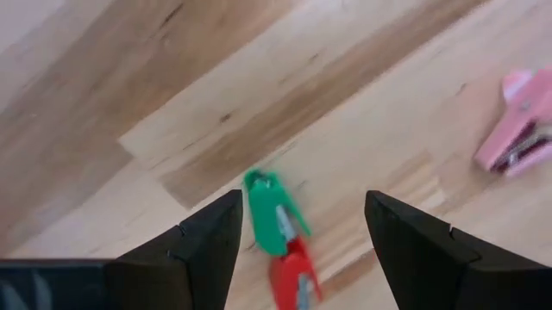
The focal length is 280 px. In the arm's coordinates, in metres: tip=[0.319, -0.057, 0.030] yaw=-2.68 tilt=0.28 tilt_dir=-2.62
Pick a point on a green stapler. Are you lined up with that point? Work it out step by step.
Green stapler: at (269, 213)
Going straight down, the gripper lands at: (283, 179)
Error right in the picture ≈ -0.010 m
Error up in the picture ≈ -0.009 m
Picture right, in the arm's axes = (cos(yaw), sin(yaw)) = (cos(-2.68), sin(-2.68)) = (-0.895, -0.445)
Picture up, in the arm's axes = (-sin(yaw), cos(yaw)) = (0.445, -0.895)
Move = error right × picture right + error up × picture up = -0.010 × (-0.895, -0.445) + (-0.009) × (0.445, -0.895) = (0.005, 0.013) m
Goal = tip + move = (0.319, -0.057) + (0.005, 0.013) = (0.324, -0.044) m
Length of the move = √(0.005² + 0.013²) = 0.014 m
Lined up (within 0.02 m)? 0.014 < 0.02, so yes
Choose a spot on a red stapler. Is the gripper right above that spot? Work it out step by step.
Red stapler: at (293, 277)
Going straight down, the gripper lands at: (283, 179)
Error right in the picture ≈ 0.002 m
Error up in the picture ≈ -0.049 m
Picture right, in the arm's axes = (cos(yaw), sin(yaw)) = (cos(-2.68), sin(-2.68)) = (-0.895, -0.445)
Picture up, in the arm's axes = (-sin(yaw), cos(yaw)) = (0.445, -0.895)
Move = error right × picture right + error up × picture up = 0.002 × (-0.895, -0.445) + (-0.049) × (0.445, -0.895) = (-0.024, 0.043) m
Goal = tip + move = (0.319, -0.057) + (-0.024, 0.043) = (0.295, -0.014) m
Length of the move = √((-0.024)² + 0.043²) = 0.049 m
Lined up (within 0.02 m)? 0.049 ≥ 0.02, so no
